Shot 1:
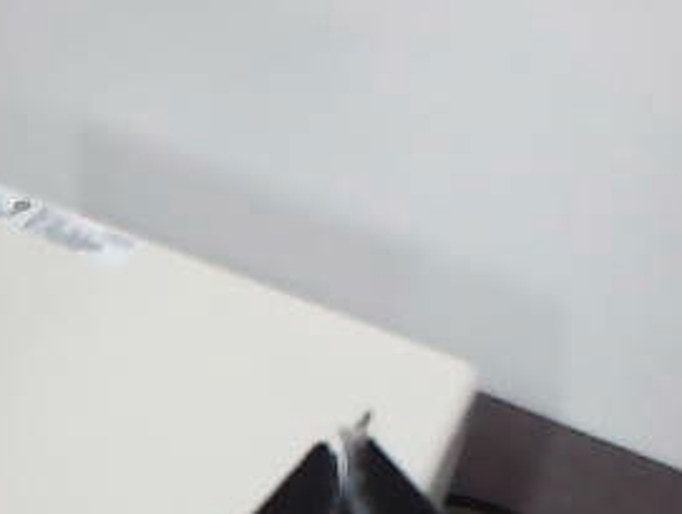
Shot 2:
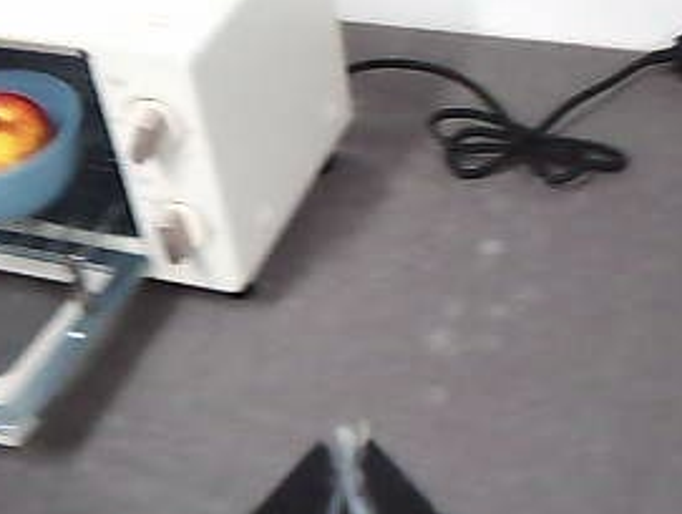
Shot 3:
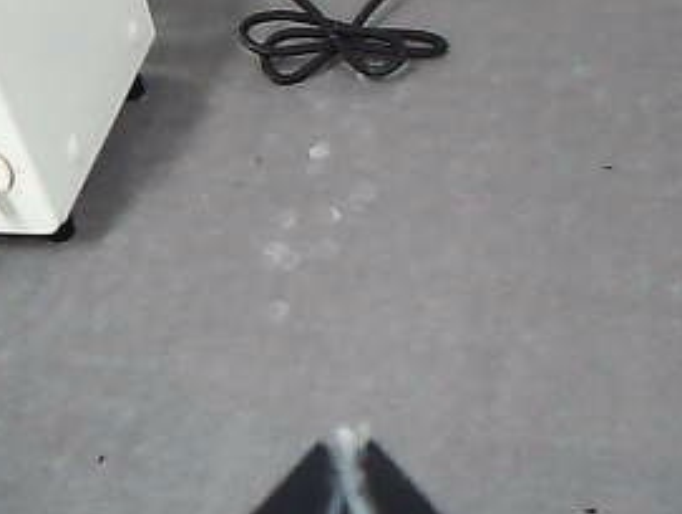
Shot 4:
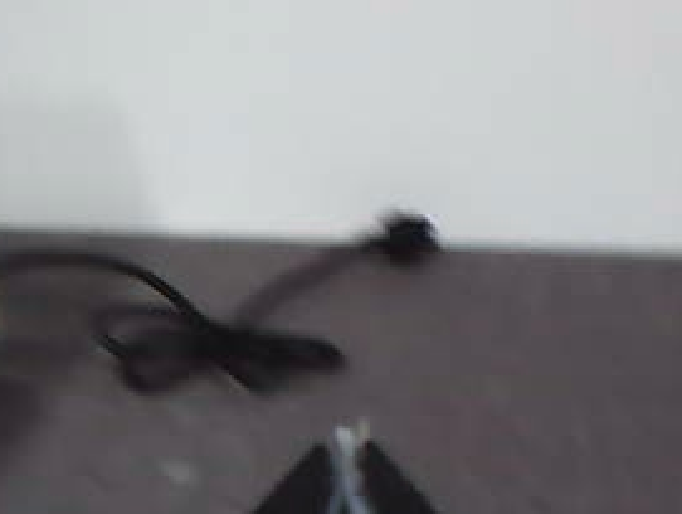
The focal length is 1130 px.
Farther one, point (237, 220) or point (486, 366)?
point (237, 220)
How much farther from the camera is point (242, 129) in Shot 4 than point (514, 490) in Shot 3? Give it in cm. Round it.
24 cm
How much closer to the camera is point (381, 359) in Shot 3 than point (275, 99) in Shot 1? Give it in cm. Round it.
11 cm
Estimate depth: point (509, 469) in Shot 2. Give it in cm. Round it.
63 cm
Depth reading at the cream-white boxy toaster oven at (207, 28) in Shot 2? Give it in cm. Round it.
62 cm
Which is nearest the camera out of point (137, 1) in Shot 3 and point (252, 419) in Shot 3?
point (252, 419) in Shot 3
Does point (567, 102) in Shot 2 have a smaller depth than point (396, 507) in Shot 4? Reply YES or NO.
NO
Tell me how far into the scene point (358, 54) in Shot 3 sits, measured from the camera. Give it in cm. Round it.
79 cm
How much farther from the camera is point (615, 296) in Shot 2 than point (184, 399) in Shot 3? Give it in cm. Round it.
12 cm
